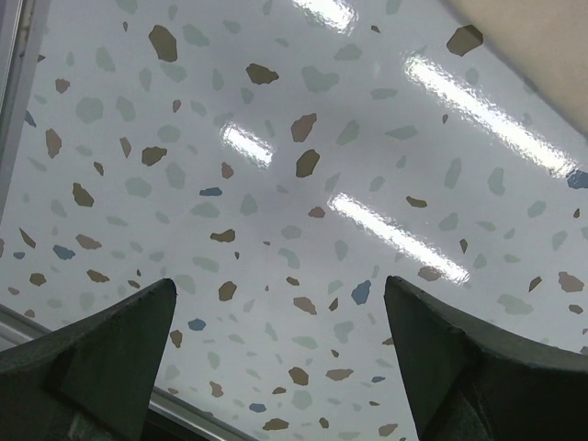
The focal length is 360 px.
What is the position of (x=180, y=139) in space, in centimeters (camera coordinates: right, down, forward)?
(-7.9, -5.6, 23.6)

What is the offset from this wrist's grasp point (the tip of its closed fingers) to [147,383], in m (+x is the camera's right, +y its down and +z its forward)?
(-0.043, 0.029, -0.030)

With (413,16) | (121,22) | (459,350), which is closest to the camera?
(459,350)

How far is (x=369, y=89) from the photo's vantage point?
20.9cm

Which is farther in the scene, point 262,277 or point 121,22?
point 262,277

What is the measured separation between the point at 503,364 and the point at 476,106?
0.589ft

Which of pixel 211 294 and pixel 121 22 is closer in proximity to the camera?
pixel 121 22

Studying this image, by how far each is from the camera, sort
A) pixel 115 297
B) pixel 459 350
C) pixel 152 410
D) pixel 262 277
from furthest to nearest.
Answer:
pixel 152 410 > pixel 115 297 > pixel 262 277 > pixel 459 350

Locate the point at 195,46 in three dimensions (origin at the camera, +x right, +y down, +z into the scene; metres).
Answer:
(-0.063, -0.106, 0.213)

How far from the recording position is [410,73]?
0.668ft

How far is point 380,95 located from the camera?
0.689 feet

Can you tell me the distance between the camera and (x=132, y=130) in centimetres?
23.8

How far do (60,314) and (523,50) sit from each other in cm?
39.5

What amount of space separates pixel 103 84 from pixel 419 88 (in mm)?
198

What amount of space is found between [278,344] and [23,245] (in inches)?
8.80

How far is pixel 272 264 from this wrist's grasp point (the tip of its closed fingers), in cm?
11.7

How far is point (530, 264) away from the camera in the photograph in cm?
23.7

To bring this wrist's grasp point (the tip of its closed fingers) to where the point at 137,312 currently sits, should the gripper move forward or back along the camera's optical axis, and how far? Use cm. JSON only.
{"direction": "back", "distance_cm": 3.7}

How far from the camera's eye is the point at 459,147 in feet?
0.706

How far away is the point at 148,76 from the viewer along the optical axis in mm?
223

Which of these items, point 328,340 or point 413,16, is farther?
point 328,340

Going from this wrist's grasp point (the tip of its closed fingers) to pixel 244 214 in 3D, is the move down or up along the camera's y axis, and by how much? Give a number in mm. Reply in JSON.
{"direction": "up", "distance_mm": 31}

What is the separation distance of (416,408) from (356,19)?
19.1cm

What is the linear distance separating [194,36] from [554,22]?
0.197 m

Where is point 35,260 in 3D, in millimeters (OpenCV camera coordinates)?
(-219, 31, 293)

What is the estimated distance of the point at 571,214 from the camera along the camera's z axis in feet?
0.725

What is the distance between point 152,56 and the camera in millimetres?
218
